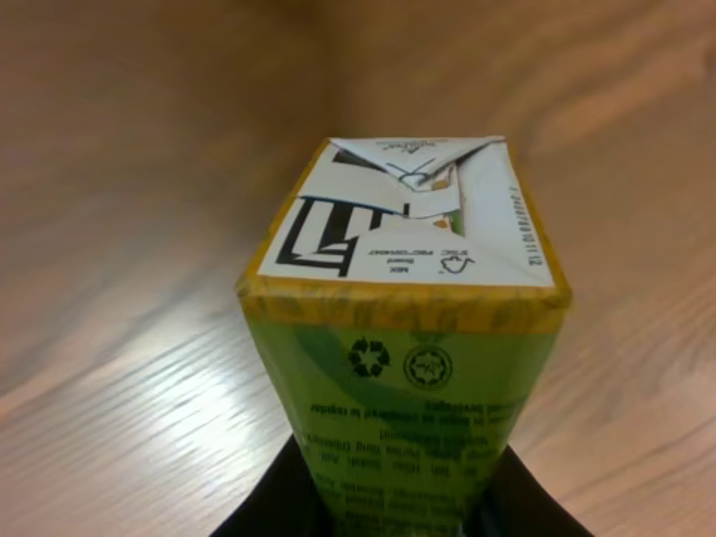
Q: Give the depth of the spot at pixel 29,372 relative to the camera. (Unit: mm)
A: 201 mm
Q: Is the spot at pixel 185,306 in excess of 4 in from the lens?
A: yes
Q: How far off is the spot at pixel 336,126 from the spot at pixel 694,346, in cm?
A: 25.9 cm
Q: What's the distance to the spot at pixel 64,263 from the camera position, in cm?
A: 19.0 cm
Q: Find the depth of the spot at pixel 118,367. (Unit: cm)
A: 20.9 cm
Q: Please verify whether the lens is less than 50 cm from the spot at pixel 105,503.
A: yes
